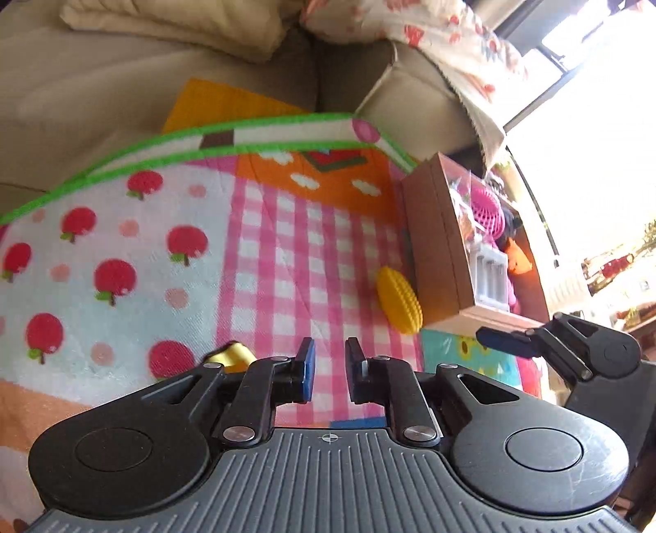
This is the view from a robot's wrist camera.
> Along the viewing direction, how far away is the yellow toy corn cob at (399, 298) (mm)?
260 mm
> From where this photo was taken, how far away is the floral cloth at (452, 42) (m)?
0.340 m
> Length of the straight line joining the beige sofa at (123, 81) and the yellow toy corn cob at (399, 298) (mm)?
486 mm
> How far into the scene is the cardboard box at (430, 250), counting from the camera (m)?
0.309 m
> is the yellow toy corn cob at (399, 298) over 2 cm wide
Yes
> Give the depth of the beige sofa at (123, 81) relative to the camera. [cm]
31.7 cm
